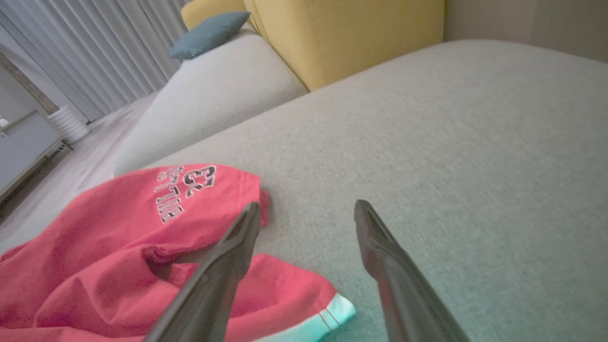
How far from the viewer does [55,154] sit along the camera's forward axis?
99.13 inches

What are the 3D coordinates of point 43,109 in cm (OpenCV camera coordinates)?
(-282.1, -87.3, 238.4)

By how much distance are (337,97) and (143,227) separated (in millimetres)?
283

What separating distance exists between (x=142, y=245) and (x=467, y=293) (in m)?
0.21

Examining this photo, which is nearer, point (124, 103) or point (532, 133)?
point (532, 133)

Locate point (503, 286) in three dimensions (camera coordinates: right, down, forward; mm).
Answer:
(109, 53, 125)

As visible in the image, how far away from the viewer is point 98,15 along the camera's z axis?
2591mm

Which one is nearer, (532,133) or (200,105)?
(532,133)

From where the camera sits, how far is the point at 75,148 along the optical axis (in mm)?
2413

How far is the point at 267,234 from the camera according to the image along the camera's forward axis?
0.633 feet

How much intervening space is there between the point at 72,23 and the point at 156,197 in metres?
4.01

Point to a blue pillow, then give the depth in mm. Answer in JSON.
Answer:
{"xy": [209, 33], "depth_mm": 1379}

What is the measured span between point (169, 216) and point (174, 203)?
1.4 cm

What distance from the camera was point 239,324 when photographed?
0.422ft

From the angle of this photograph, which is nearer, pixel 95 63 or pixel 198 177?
pixel 198 177

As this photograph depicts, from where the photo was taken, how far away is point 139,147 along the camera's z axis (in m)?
0.59

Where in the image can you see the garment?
(118, 251)

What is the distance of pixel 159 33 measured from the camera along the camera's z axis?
285.4 centimetres

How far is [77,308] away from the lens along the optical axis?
15.6cm
